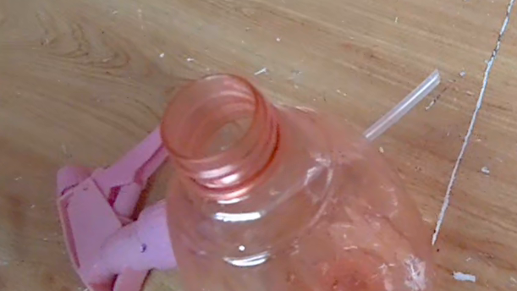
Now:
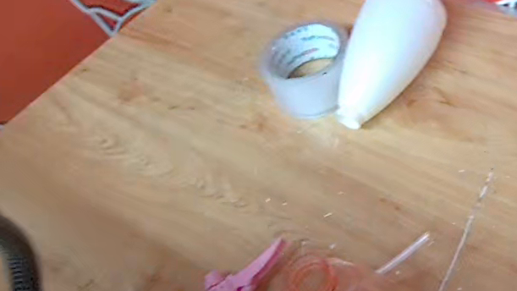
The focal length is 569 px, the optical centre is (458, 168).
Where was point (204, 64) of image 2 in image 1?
out of view
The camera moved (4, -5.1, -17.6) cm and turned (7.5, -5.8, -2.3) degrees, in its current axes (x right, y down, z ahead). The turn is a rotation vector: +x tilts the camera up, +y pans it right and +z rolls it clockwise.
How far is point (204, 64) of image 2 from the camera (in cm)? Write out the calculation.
Same point in image 1: out of view, so can't triangulate
Estimated depth ≈ 66.7 cm
